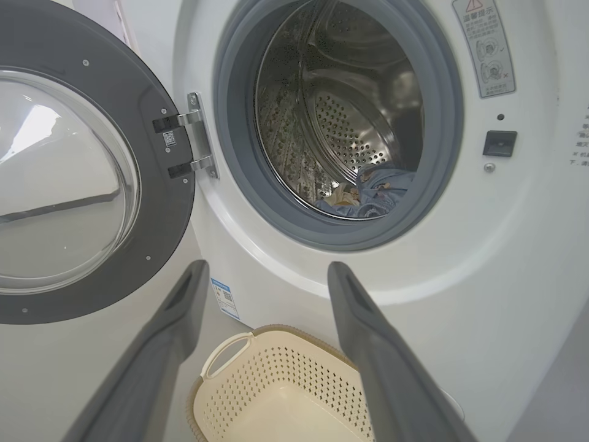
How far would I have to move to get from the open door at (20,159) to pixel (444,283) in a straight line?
That's roughly 51.0 centimetres.
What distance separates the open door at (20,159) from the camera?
It's about 31.3 centimetres away.
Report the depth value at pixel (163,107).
It's roughly 41.0 centimetres from the lens.
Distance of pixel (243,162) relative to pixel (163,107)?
14.2 centimetres or so.
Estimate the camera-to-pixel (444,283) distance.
Looks like 34.7 centimetres.
